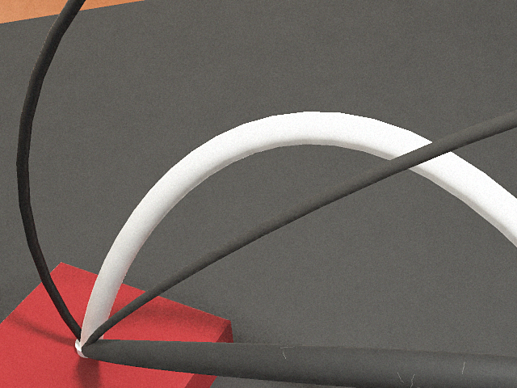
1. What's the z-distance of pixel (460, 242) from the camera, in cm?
about 48.9 cm
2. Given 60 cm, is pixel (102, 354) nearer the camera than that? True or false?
true
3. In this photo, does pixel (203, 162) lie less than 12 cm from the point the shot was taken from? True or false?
false
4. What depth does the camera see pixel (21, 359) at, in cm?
about 40.0 cm
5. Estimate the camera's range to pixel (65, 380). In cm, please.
about 38.7 cm
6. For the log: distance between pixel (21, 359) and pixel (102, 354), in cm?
about 9.6 cm
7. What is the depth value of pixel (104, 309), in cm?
about 36.0 cm
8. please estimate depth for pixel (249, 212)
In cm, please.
about 52.8 cm
